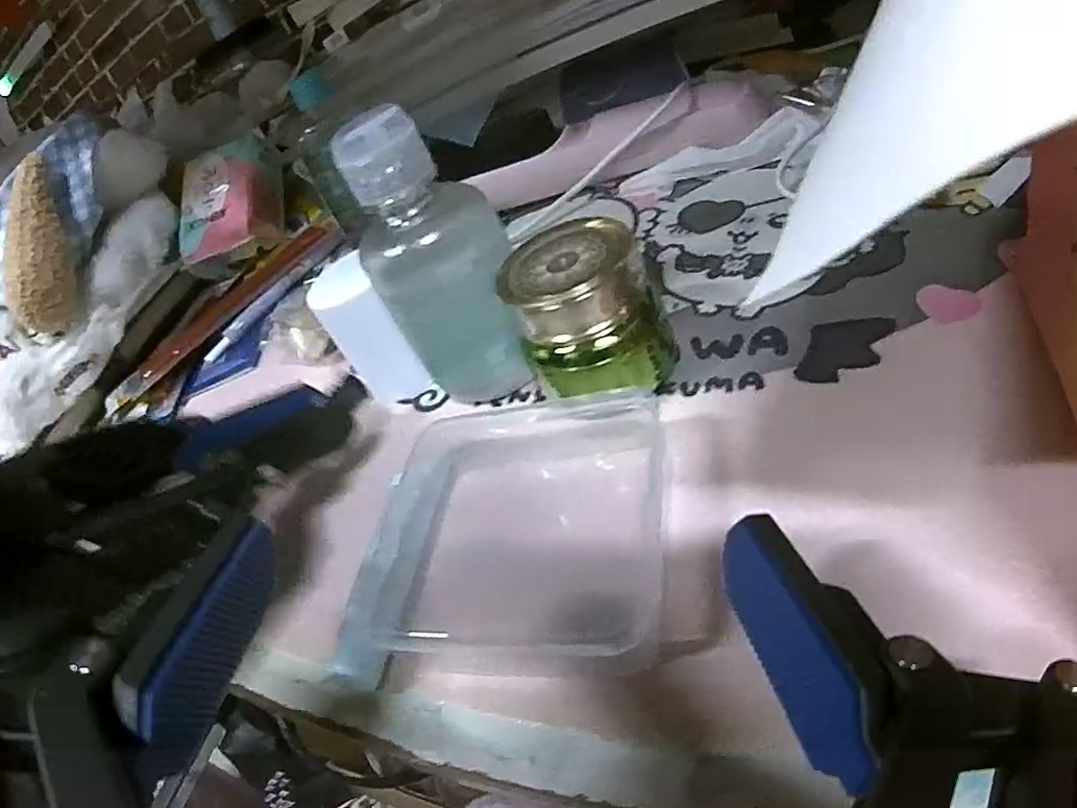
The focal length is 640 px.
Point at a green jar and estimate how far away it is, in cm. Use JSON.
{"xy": [593, 324], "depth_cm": 18.1}
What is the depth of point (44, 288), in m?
0.299
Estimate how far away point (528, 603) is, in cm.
16.0
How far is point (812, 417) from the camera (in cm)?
16.4
